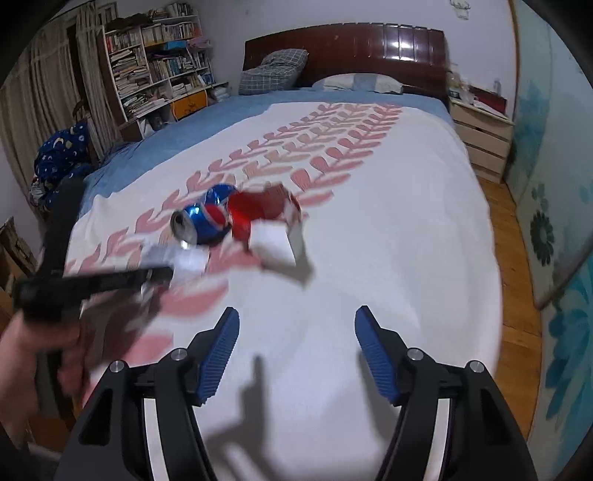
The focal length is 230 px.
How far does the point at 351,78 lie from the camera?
48.19 inches

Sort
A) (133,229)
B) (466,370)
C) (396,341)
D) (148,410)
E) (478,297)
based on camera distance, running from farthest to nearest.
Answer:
(133,229) > (478,297) > (148,410) > (396,341) > (466,370)

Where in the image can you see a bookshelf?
(156, 63)

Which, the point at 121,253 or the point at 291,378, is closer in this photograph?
the point at 291,378

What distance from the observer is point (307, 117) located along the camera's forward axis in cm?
71.2

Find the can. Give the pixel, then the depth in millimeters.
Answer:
(208, 218), 253 millimeters

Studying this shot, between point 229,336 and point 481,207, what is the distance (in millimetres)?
416

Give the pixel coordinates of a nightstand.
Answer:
(482, 137)

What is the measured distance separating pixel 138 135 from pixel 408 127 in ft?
6.76

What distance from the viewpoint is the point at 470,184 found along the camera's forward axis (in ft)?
1.08

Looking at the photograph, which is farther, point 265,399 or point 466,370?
point 265,399

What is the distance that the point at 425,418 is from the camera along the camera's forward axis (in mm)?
45

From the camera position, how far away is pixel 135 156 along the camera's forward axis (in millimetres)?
867

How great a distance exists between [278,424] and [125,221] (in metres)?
0.48

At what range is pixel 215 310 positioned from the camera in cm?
18.1

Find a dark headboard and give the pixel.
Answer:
[345, 48]

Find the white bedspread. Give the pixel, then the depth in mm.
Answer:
[371,222], 249 mm

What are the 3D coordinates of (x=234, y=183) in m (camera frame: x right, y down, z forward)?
(-0.119, -0.132, 0.408)

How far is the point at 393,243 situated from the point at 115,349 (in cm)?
29.7

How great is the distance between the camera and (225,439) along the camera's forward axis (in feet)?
0.35

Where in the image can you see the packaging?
[267,218]

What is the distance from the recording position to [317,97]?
1.04 metres

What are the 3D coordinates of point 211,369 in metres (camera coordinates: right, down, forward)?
(-0.033, 0.045, 0.075)
